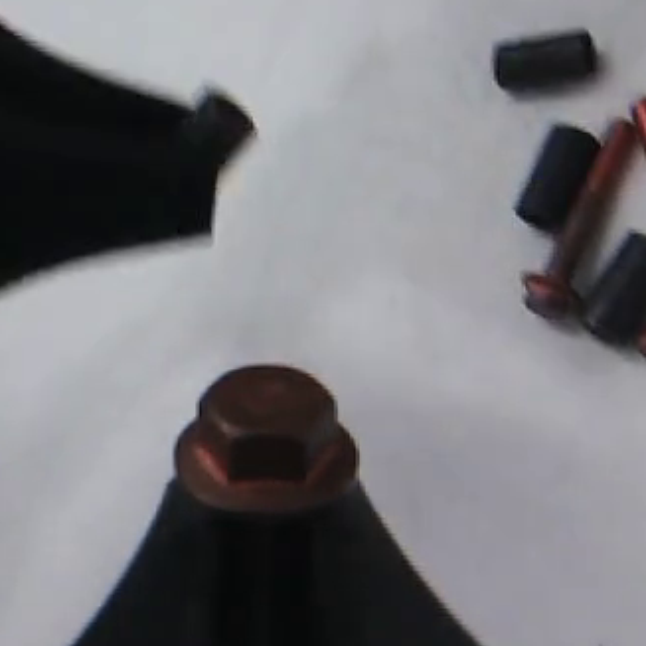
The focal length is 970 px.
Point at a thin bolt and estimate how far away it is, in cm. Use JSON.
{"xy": [552, 299], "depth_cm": 31.0}
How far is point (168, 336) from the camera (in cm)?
41.1
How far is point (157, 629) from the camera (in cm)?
8.2
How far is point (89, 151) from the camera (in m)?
0.22
